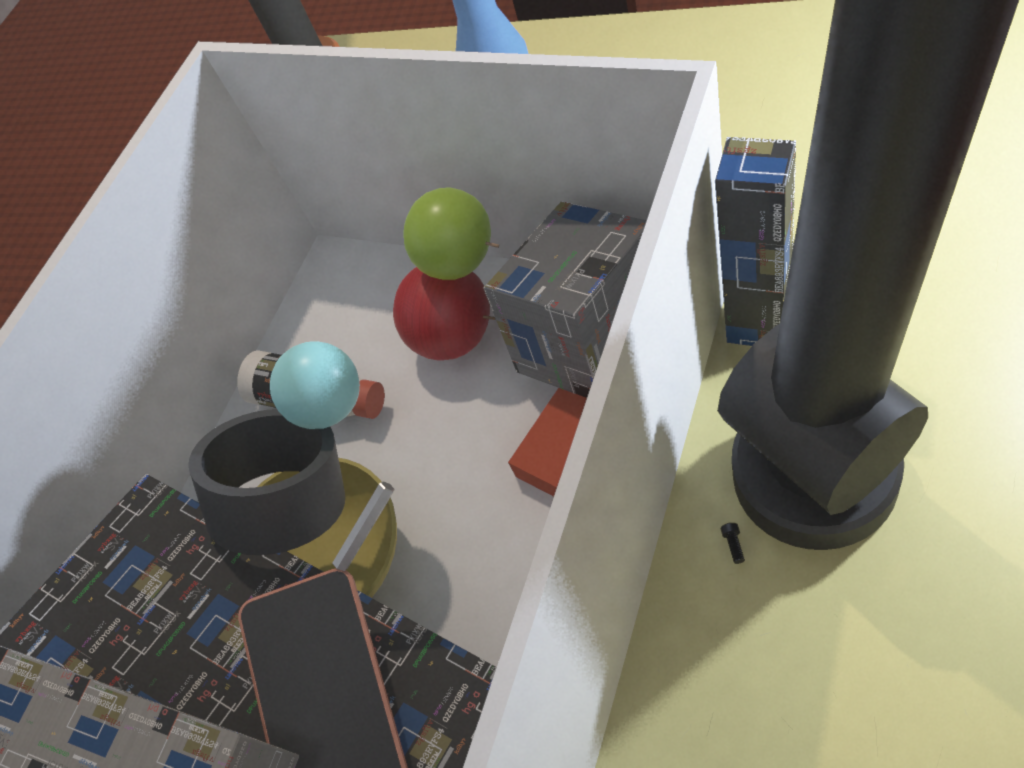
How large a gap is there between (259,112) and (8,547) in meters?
0.378

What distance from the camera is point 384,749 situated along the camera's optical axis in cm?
50.1

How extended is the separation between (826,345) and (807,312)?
0.070 feet

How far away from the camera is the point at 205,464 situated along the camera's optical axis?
1.946ft

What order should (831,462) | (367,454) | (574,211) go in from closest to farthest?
(831,462)
(574,211)
(367,454)

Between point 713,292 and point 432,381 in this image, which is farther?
point 432,381

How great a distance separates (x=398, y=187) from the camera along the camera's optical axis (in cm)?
77.5

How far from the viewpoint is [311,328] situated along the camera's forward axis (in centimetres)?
82.4

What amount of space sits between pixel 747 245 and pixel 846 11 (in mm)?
272

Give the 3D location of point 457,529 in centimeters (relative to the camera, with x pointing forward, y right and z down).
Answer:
(68.7, -4.1, 10.8)

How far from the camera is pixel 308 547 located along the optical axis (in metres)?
0.704

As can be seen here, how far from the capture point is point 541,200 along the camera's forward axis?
72.7cm

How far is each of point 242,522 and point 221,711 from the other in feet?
0.358

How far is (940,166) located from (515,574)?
39.8 cm

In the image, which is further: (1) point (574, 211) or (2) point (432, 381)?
(2) point (432, 381)

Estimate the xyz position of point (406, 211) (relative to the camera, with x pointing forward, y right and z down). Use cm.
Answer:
(80.2, -9.1, -15.0)

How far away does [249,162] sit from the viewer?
77.6 centimetres

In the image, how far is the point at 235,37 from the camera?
8.221ft

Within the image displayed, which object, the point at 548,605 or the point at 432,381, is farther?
the point at 432,381

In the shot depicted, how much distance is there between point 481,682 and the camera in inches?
21.46

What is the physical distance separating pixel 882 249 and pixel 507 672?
0.250 metres

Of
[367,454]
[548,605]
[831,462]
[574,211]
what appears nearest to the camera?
[548,605]

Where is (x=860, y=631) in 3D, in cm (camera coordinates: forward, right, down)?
(58.6, 22.1, 15.7)
